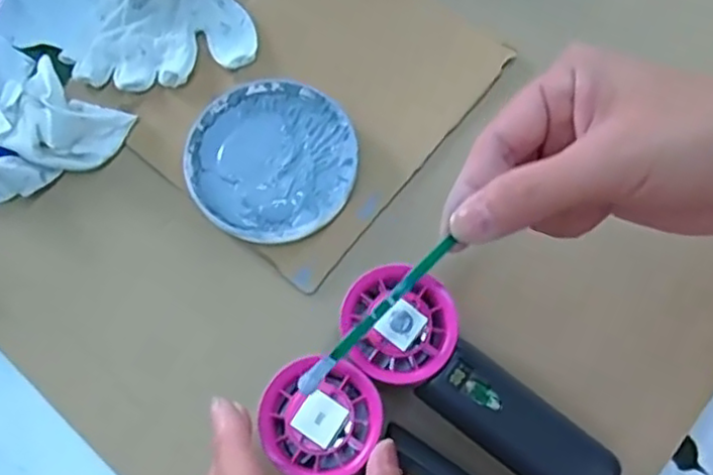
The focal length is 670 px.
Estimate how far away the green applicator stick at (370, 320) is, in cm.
26.6
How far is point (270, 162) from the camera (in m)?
0.396
